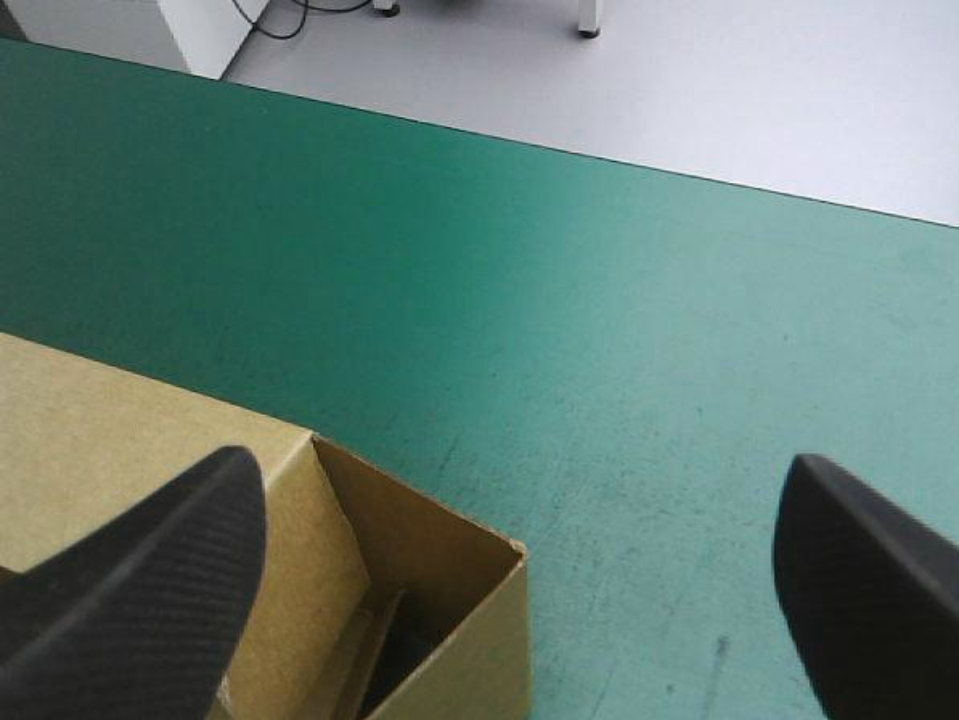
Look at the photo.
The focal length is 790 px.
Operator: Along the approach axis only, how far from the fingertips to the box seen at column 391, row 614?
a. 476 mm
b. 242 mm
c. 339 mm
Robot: b. 242 mm
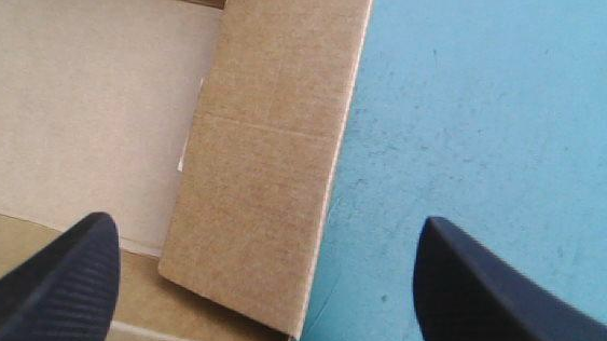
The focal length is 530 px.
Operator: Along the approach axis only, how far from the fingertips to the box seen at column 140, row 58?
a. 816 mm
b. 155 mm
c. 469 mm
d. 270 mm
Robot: d. 270 mm
